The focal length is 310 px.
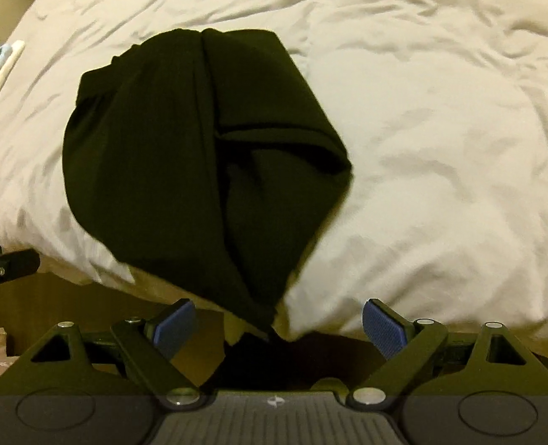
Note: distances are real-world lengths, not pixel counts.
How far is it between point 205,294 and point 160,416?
0.854ft

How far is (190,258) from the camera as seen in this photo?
0.29 m

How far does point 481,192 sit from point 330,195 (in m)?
0.15

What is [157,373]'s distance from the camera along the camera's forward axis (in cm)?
6.4

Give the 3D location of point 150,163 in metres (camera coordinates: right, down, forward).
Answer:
(-0.129, -0.062, 0.309)

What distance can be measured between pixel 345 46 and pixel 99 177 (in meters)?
0.34

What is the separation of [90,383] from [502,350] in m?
0.11

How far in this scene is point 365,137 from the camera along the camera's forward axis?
0.972 feet

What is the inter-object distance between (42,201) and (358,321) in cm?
47.4

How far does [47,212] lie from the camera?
38.8 centimetres

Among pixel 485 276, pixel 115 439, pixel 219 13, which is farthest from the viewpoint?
pixel 219 13

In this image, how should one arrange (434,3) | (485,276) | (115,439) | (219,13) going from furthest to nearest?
(219,13), (434,3), (485,276), (115,439)

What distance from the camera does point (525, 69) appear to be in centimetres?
28.5

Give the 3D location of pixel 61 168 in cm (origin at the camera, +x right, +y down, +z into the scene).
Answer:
(-32.7, -8.7, 39.9)

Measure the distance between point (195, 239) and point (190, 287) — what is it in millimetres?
51

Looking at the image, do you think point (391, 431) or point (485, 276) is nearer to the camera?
point (391, 431)

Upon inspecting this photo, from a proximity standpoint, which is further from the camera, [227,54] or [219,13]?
[219,13]

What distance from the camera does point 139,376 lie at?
65 millimetres

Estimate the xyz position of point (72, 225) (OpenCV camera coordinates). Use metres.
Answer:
(-0.282, 0.001, 0.375)

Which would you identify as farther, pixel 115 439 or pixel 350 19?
pixel 350 19

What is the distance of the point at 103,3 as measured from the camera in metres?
0.56

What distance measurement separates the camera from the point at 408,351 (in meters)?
0.07

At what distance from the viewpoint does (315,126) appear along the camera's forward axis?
0.29 meters
